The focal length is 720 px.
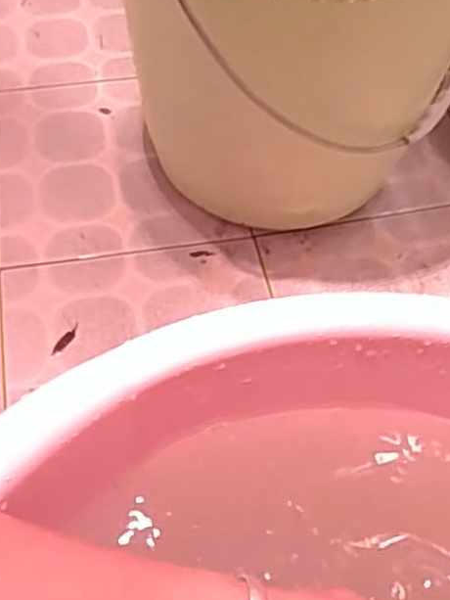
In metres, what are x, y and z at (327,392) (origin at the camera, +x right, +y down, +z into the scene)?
(0.060, 0.054, 0.437)

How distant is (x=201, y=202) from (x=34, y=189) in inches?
6.68

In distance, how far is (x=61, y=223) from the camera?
27.16 inches

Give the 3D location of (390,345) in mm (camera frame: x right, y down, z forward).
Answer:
(91, 25, 410)

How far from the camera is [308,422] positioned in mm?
441

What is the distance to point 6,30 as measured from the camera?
844mm

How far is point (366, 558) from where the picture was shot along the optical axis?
0.408m

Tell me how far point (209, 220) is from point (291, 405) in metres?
0.304

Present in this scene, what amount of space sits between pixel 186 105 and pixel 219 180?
3.28 inches

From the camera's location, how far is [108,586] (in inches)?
11.43

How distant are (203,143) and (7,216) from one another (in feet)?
0.715

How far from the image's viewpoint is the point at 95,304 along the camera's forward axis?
0.647 metres

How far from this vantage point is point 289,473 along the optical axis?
1.413 feet

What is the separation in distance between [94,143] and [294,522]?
18.56 inches

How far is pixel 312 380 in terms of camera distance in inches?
16.94

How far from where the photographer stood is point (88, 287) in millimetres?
655

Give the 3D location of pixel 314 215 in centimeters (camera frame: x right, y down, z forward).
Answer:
(8.1, -7.8, 67.6)

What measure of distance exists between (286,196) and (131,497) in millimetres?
316
